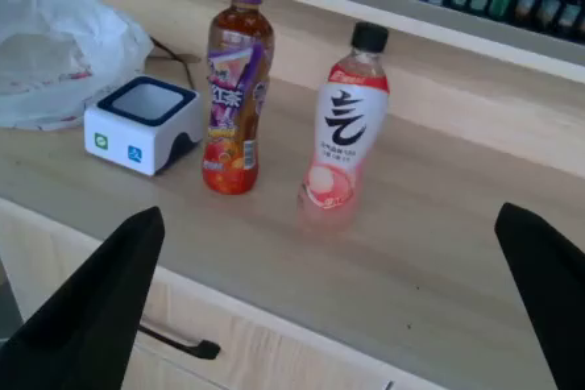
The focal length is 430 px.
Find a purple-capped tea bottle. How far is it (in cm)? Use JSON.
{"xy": [235, 106], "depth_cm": 43.1}
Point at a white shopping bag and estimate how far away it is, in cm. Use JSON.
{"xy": [7, 59], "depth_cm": 65.9}
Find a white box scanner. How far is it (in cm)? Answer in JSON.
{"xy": [142, 124], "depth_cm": 48.0}
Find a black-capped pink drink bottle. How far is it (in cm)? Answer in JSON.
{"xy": [340, 125], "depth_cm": 39.0}
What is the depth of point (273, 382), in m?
0.454
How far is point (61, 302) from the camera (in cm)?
8.2
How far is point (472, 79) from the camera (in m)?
0.651
